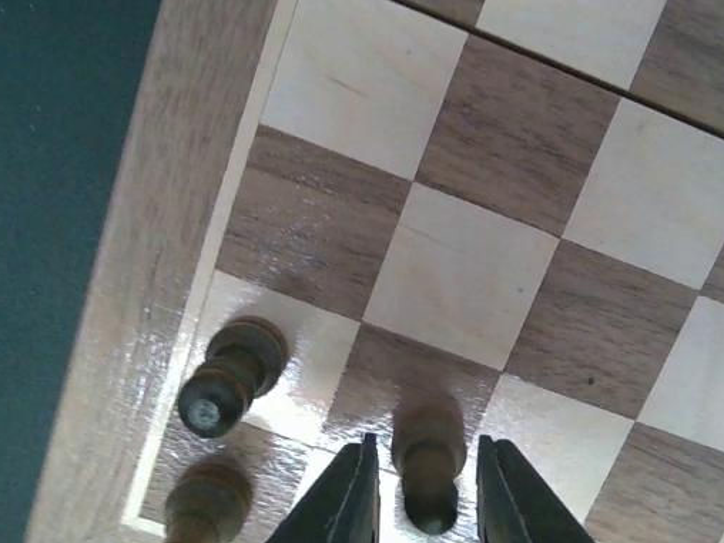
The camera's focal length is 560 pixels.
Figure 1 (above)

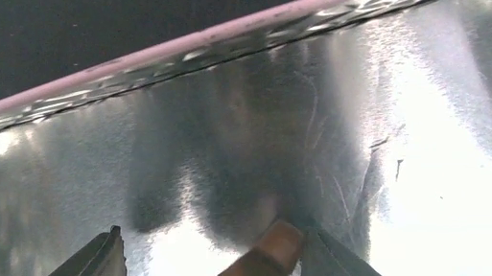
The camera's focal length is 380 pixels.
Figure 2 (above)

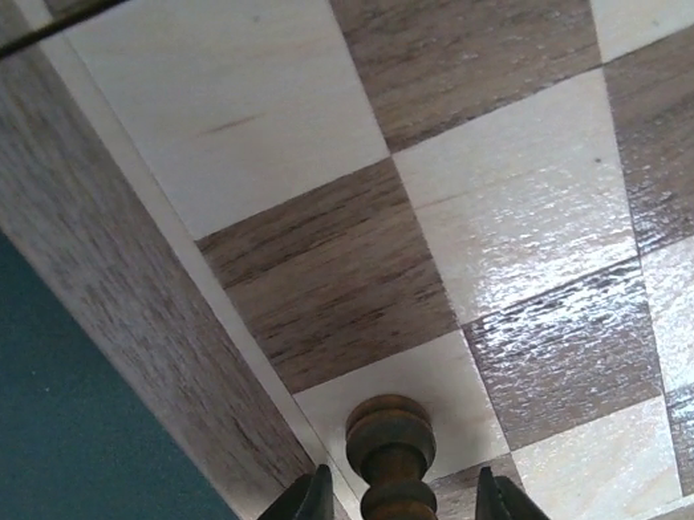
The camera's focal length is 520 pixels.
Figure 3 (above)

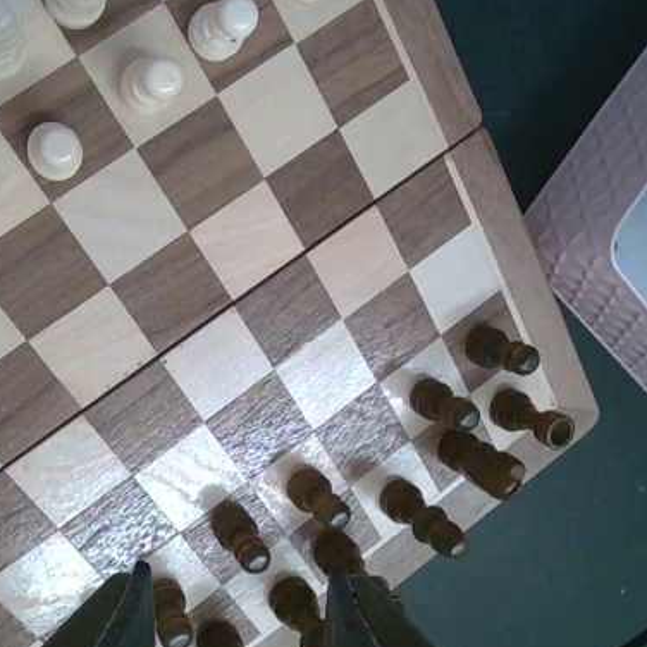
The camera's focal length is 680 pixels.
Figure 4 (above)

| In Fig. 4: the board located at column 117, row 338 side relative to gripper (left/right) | Left |
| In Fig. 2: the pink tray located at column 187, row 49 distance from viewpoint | 0.057 metres |
